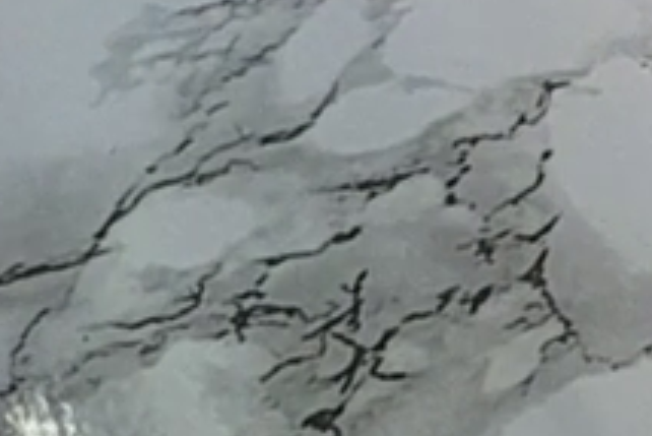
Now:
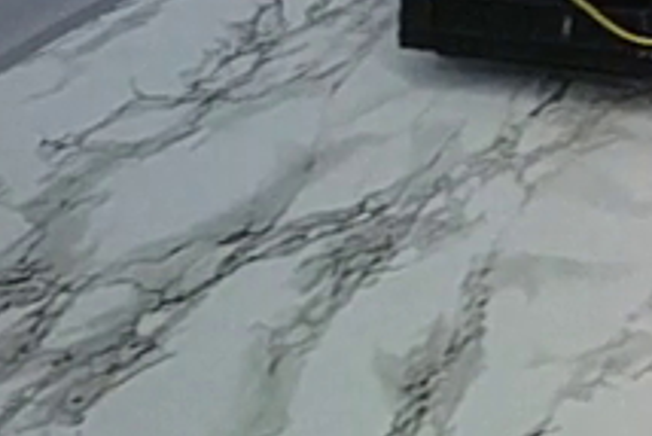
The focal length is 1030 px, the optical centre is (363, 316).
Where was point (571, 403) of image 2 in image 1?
[630, 66]
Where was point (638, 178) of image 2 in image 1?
out of view
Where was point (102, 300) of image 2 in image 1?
out of view
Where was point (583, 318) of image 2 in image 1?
out of view
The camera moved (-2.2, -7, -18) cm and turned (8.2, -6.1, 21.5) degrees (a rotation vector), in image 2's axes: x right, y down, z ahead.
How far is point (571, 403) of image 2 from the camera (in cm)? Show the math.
In image 1: (630, 66)
Lens distortion: too large to triangulate
Depth by eye ≈ 36.3 cm
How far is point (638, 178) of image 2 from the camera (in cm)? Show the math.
In image 1: out of view, so can't triangulate
Depth by eye ≈ 42.5 cm
